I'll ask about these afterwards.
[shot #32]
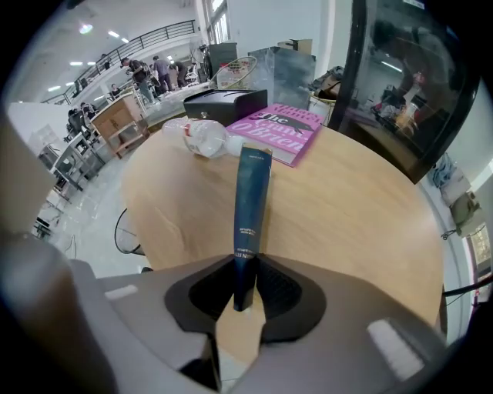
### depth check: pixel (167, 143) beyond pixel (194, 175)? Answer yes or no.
yes

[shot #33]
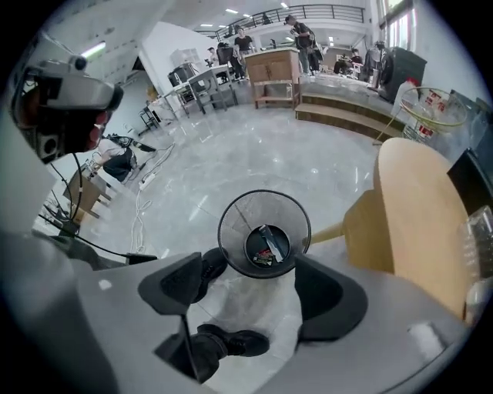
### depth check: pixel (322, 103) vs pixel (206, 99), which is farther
pixel (206, 99)

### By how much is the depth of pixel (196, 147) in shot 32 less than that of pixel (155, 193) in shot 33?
738 mm

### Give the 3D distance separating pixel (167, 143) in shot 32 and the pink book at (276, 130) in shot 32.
307 mm

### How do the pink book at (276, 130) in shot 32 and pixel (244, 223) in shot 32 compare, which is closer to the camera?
pixel (244, 223) in shot 32

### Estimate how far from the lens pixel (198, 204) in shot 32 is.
169 mm

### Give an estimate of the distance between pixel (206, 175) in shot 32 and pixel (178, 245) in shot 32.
123 mm

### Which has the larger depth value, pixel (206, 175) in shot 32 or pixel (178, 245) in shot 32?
pixel (206, 175) in shot 32

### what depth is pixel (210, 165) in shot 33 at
947 mm

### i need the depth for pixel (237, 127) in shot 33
1275 mm

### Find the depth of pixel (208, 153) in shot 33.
1066 mm

